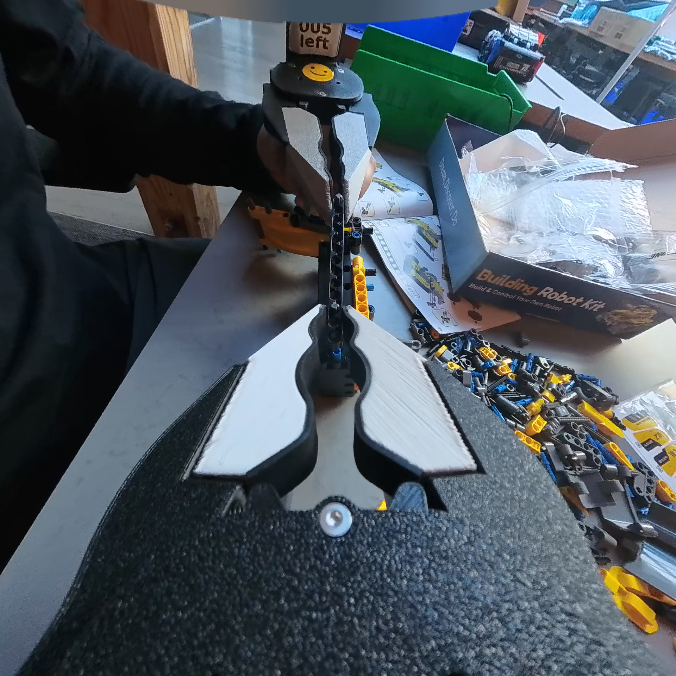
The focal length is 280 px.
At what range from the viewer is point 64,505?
150mm

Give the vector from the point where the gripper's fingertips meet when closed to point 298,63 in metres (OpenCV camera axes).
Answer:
(-0.032, -0.211, 0.080)

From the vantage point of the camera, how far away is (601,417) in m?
0.250

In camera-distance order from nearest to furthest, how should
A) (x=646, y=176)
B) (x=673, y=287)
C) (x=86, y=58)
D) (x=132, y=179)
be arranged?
(x=673, y=287)
(x=86, y=58)
(x=132, y=179)
(x=646, y=176)

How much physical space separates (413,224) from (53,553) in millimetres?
403

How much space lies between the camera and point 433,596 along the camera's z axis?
0.043 m

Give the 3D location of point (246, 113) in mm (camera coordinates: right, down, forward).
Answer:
(-92, -228, 288)

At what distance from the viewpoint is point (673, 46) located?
190.5 cm

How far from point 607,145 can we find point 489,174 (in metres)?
0.234

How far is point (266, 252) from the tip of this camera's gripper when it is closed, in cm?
17.1

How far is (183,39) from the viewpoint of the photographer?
71.5 cm

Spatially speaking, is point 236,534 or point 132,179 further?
point 132,179

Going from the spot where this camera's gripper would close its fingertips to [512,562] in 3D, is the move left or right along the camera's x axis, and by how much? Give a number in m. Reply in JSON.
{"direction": "right", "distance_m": 0.029}

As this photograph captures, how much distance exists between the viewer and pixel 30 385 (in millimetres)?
177

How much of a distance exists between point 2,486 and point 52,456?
2.5cm

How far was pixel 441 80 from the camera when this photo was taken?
0.423 metres

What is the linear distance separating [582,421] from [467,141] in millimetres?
436

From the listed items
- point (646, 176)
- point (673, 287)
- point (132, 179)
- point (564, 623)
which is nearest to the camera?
point (564, 623)

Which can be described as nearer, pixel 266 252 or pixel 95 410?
pixel 95 410

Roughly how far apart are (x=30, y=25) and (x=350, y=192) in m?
0.299

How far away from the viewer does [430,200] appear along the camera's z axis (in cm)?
38.9

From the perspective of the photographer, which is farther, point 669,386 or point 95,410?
point 669,386

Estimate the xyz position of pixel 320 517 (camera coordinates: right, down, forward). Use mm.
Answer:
(-3, 34, 53)

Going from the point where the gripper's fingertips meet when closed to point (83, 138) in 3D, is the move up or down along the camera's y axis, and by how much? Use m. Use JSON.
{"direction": "up", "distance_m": 0.198}

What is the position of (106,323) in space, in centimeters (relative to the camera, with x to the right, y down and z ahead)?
(-20.9, -1.3, 25.5)

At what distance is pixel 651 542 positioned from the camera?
0.199 metres

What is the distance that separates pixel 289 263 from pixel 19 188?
7.91 inches
